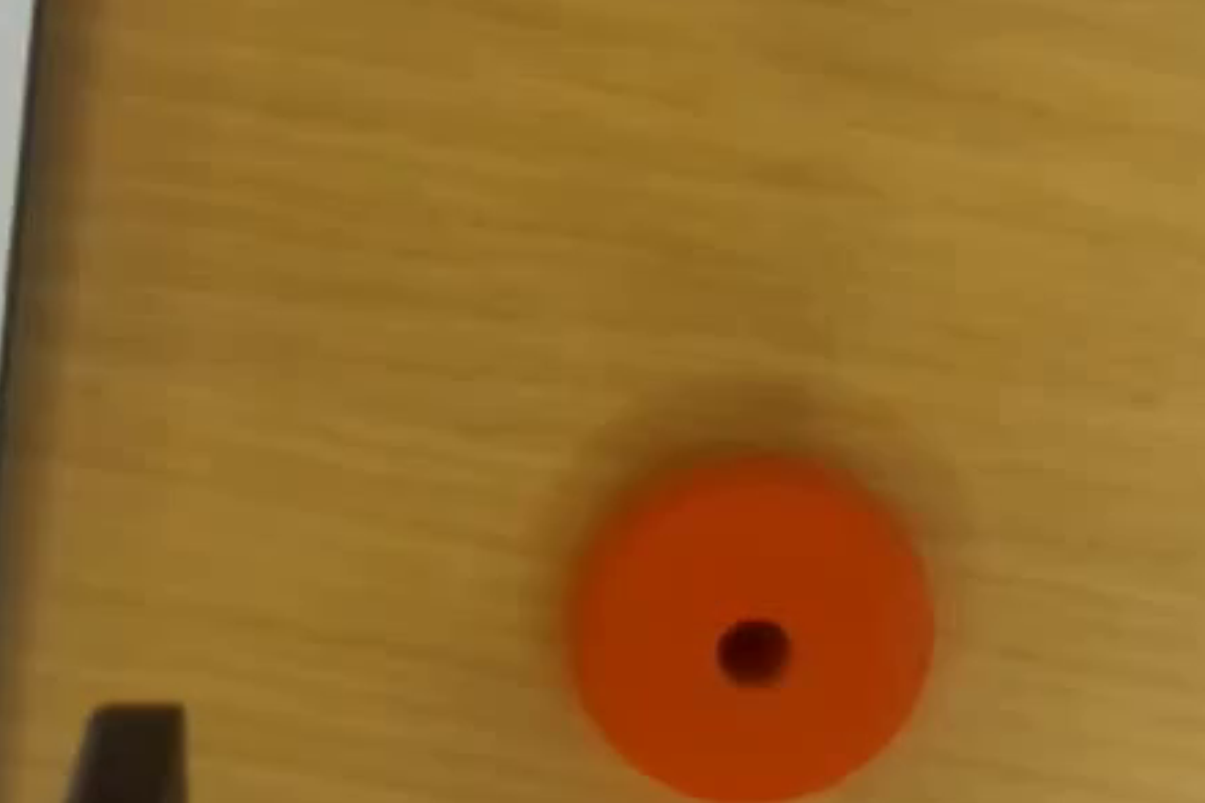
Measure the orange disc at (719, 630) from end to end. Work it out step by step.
Real span ≈ 3.7 cm
Endpoints: (568, 630), (932, 630)
Span in the image = 932 − 568 = 364 px
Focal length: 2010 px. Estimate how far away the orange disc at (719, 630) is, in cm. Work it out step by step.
Distance = focal length × real span ÷ span in the image = 2010 × 3.7 ÷ 364 = 20.4 cm
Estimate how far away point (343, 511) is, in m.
0.209
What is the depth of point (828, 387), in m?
0.203
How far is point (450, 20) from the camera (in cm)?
19.3
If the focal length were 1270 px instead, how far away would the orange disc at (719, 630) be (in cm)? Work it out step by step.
Distance = focal length × real span ÷ span in the image = 1270 × 3.7 ÷ 364 = 12.9 cm
